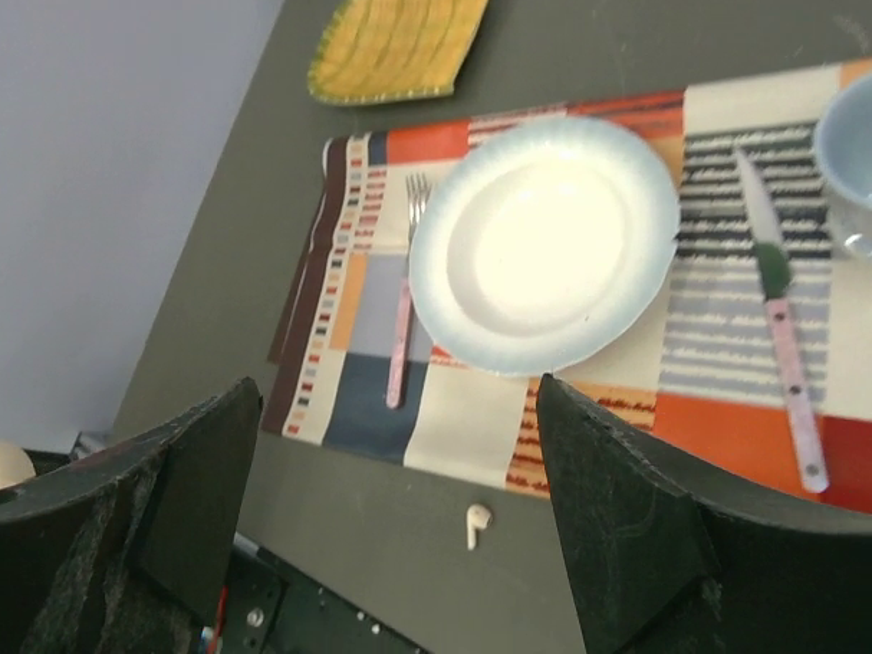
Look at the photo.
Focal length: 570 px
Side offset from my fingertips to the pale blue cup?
Right: 23.2 cm.

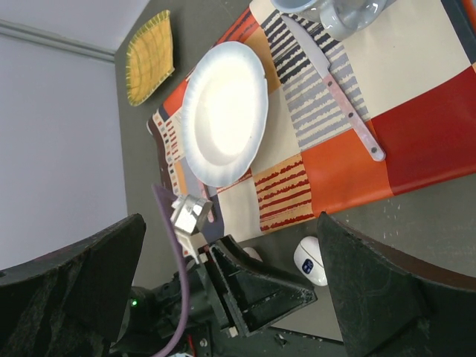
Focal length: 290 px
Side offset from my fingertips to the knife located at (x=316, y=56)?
Right: 9.7 cm.

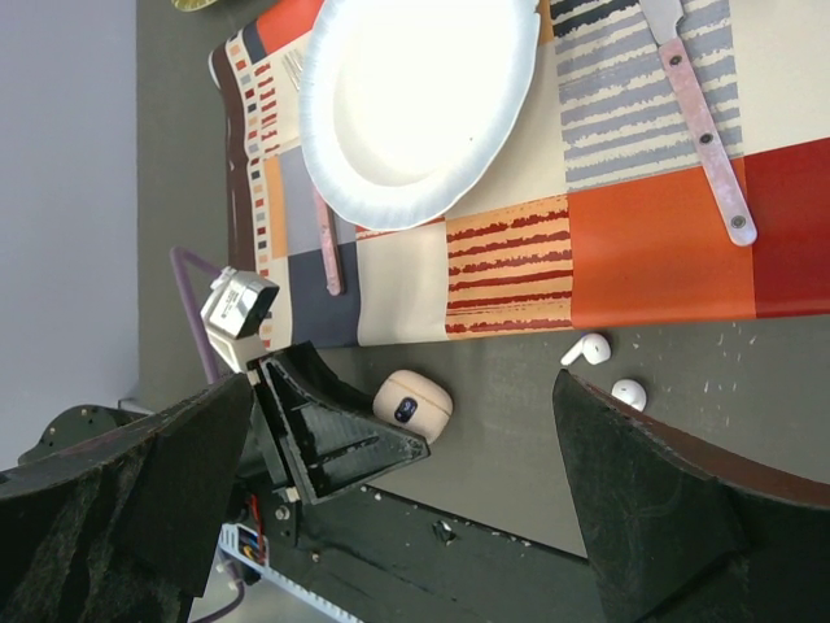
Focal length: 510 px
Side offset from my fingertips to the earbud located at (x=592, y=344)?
Right: 10.7 cm.

